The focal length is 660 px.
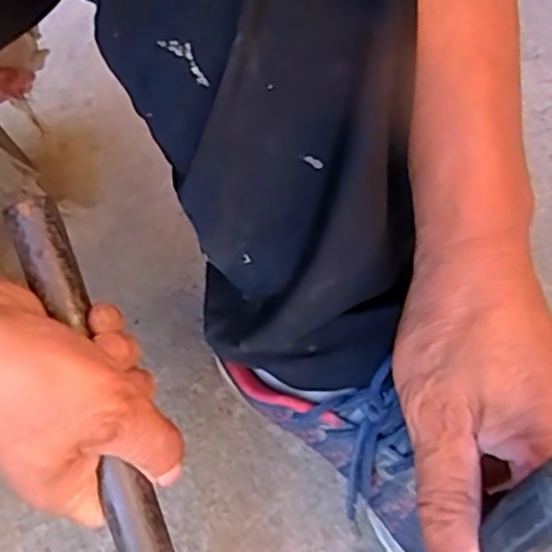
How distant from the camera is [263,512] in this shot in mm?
441

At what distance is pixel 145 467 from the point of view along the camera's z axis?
35.2cm

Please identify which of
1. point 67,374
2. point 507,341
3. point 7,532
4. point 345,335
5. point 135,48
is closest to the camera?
point 135,48

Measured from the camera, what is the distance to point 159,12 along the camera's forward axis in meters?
0.204

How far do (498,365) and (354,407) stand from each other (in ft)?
0.408

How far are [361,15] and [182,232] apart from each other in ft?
1.327

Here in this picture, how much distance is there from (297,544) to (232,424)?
9.2 cm

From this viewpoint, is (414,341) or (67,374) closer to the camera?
(414,341)

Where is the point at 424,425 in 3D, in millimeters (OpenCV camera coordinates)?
(59, 58, 262)

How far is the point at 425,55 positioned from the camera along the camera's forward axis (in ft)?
0.838

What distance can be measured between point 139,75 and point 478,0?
0.138 meters

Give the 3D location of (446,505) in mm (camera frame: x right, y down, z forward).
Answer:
(66, 87, 255)

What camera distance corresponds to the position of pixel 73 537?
1.514ft

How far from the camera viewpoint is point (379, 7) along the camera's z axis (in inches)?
8.14

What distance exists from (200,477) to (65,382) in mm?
181

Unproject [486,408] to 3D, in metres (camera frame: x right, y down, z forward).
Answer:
(0.081, 0.050, 0.249)

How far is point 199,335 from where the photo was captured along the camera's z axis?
529mm

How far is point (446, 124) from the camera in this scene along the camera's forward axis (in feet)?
0.842

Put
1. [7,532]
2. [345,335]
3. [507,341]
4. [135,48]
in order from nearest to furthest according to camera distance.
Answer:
[135,48] → [507,341] → [345,335] → [7,532]

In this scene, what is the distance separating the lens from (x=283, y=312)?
31.2 cm

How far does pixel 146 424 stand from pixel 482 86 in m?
0.222

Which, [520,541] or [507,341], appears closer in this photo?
[520,541]

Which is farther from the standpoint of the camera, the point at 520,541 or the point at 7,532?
the point at 7,532
